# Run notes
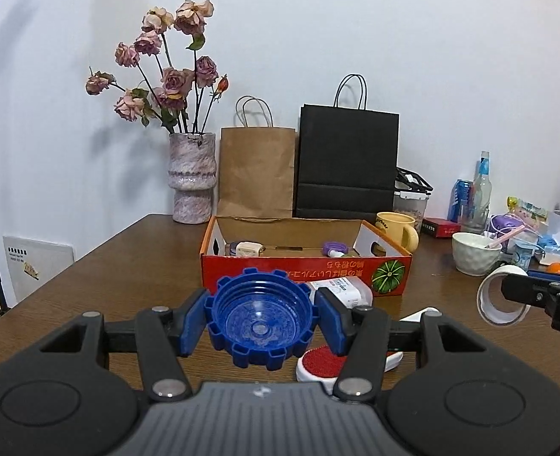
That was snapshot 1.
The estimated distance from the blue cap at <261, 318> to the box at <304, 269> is 310 mm.
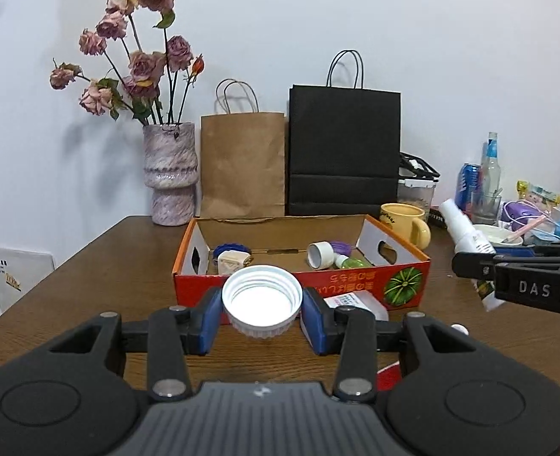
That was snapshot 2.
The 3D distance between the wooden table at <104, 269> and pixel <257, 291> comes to 436 mm.
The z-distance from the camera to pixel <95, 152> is 766 mm.
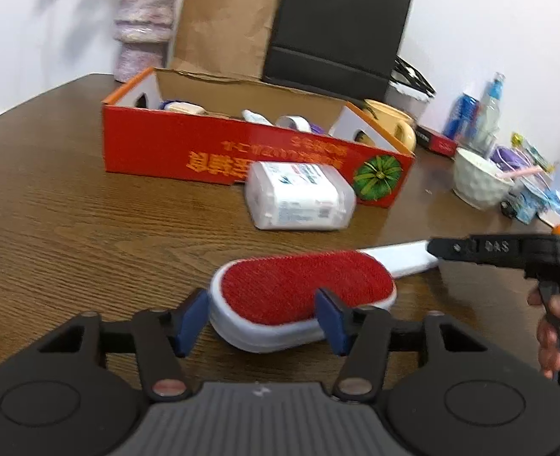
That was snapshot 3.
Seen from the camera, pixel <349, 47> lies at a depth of 539 mm.
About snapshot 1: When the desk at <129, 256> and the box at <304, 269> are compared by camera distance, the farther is the desk.
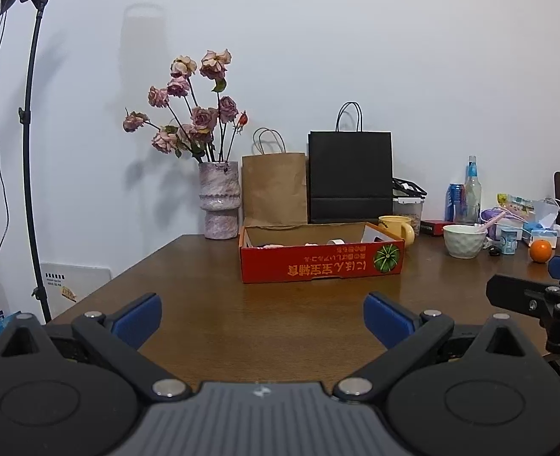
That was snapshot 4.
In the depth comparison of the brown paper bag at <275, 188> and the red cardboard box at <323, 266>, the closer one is the red cardboard box.
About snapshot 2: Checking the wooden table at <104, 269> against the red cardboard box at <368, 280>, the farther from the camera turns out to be the wooden table.
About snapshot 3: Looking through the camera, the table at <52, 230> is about 197 mm away.
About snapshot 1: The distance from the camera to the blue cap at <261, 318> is 141 mm.
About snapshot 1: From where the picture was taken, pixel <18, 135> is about 852 mm away.
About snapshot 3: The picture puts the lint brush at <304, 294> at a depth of 162 mm.
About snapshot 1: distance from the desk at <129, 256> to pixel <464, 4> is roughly 1208 mm
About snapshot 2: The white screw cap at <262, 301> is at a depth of 151 mm.
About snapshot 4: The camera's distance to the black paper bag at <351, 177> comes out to 911 mm.
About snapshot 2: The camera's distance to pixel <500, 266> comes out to 140 mm.
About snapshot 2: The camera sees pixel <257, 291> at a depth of 155 mm.
